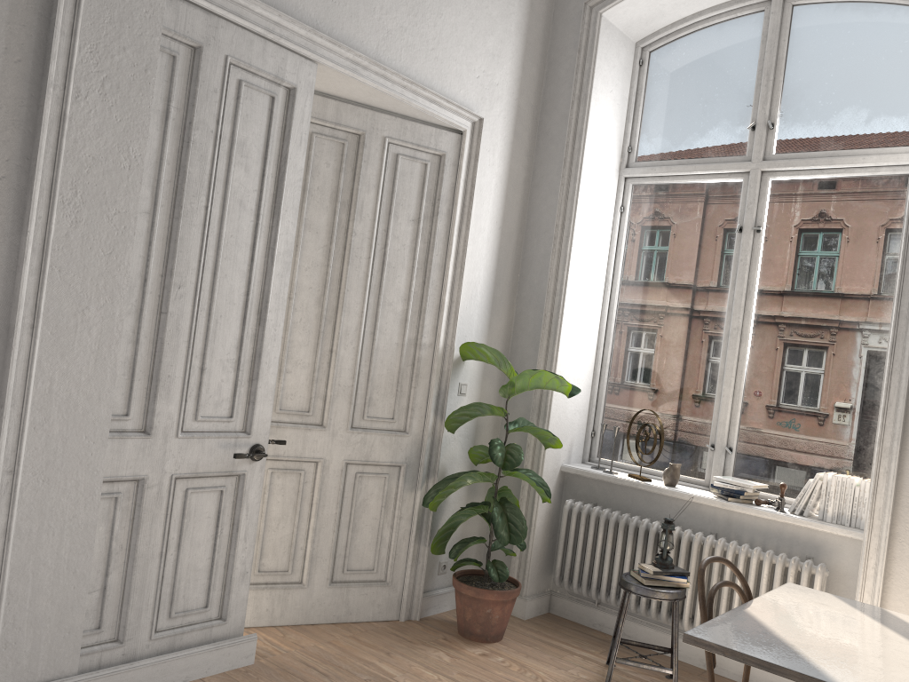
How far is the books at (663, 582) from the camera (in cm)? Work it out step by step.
Edge pixels: (630, 574), (688, 587)
Actual size ≈ 30.8 cm
Apparent size = √((688 − 630)² + (587 − 574)²) = 59 px
Focal length ≈ 790 px
Depth = focal length × actual size ÷ apparent size = 790 × 30.8 ÷ 59 = 412.4 cm
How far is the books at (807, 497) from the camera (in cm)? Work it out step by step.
Edge pixels: (818, 472), (811, 516)
Actual size ≈ 23.3 cm
Apparent size = √((818 − 811)² + (516 − 472)²) = 45 px
Depth = focal length × actual size ÷ apparent size = 790 × 23.3 ÷ 45 = 409.0 cm
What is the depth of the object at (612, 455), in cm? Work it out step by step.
Edge pixels: (615, 427), (608, 473)
Actual size ≈ 28.9 cm
Apparent size = √((615 − 608)² + (473 − 427)²) = 47 px
Depth = focal length × actual size ÷ apparent size = 790 × 28.9 ÷ 47 = 485.8 cm
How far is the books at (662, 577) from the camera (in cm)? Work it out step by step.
Edge pixels: (638, 573), (688, 581)
Actual size ≈ 26.2 cm
Apparent size = √((688 − 638)² + (581 − 573)²) = 51 px
Depth = focal length × actual size ÷ apparent size = 790 × 26.2 ÷ 51 = 405.8 cm
